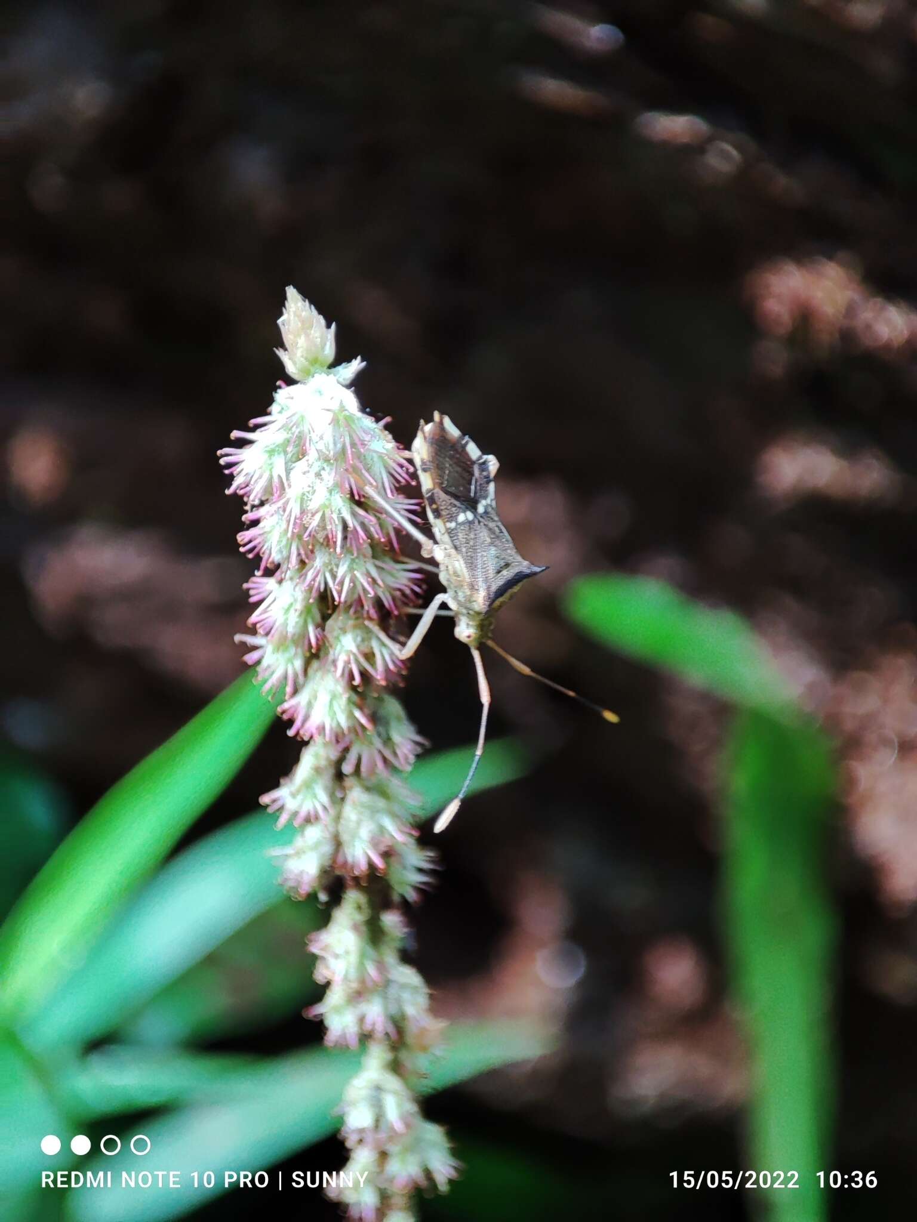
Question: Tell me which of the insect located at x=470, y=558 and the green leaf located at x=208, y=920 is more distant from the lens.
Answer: The more distant is the green leaf.

